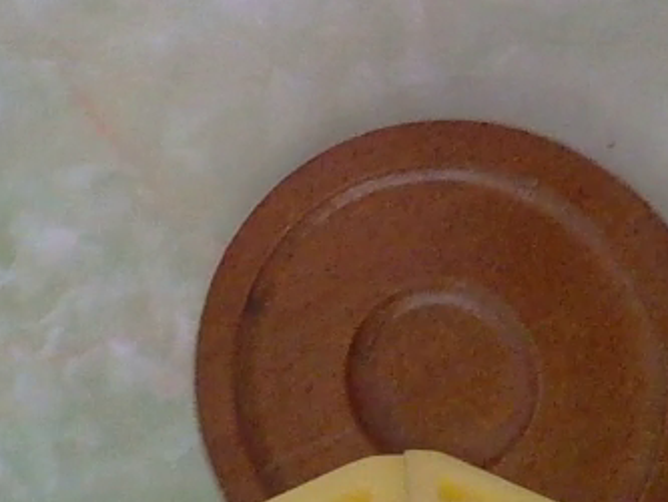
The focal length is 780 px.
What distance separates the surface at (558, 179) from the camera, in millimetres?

154

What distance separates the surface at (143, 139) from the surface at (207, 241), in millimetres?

30

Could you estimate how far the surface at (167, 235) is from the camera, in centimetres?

18.9

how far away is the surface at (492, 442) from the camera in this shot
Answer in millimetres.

163

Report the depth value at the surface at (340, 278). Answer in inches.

6.6

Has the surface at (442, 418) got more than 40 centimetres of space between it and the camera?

No

